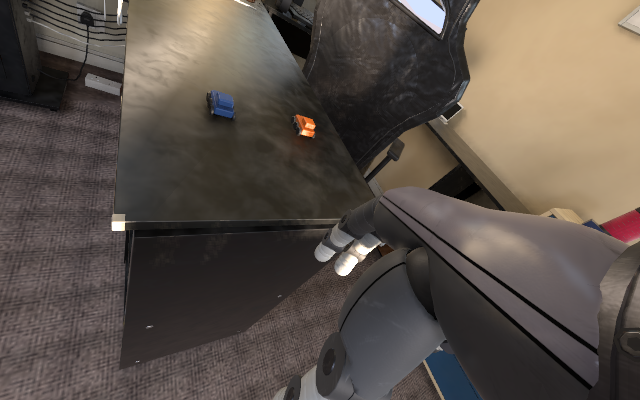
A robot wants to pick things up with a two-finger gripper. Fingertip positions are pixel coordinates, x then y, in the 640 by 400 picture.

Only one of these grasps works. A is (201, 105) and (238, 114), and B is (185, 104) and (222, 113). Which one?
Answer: A

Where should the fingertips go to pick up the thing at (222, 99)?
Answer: [[203, 104], [237, 113]]

